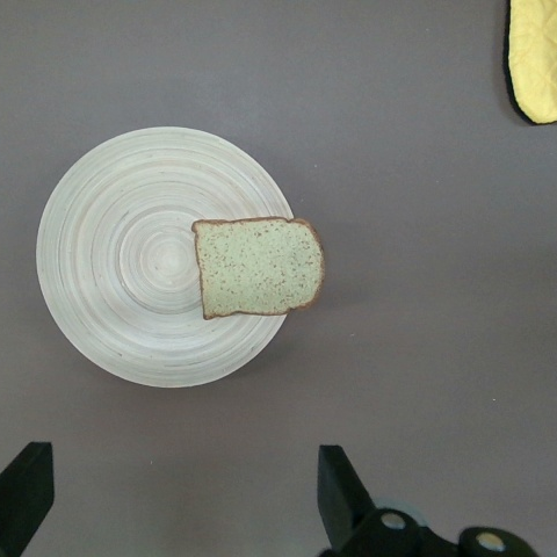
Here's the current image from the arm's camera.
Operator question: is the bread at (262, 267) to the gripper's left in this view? no
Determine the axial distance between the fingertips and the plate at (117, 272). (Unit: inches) Approximately 15.0 in.
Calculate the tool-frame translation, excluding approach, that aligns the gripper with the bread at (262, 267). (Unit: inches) Move 2.4 in to the right and 2.0 in up.
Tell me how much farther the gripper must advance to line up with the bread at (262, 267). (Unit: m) That'd be 0.340 m.
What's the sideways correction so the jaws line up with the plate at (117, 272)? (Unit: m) Approximately 0.108 m to the left.
